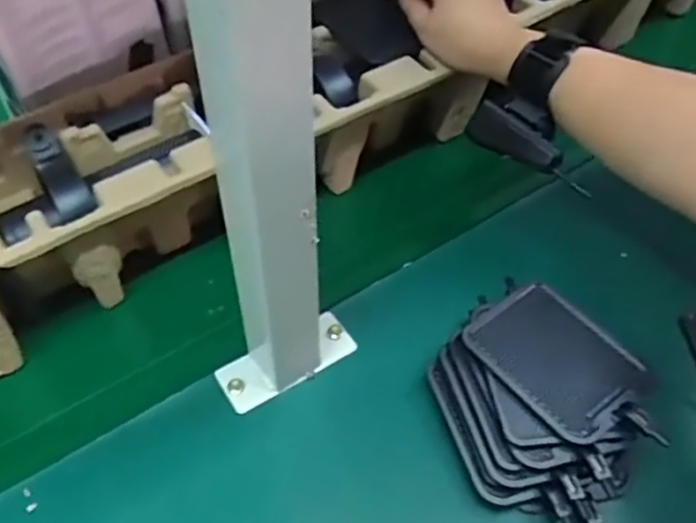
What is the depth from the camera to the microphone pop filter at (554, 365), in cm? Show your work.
Edges: (490, 306), (615, 424)
Real size across the view ≈ 10.8 cm
Size in the image = √((615 − 490)² + (424 − 306)²) = 172 px
Focal length ≈ 650 px
Depth = focal length × real size ÷ size in the image = 650 × 10.8 ÷ 172 = 40.8 cm
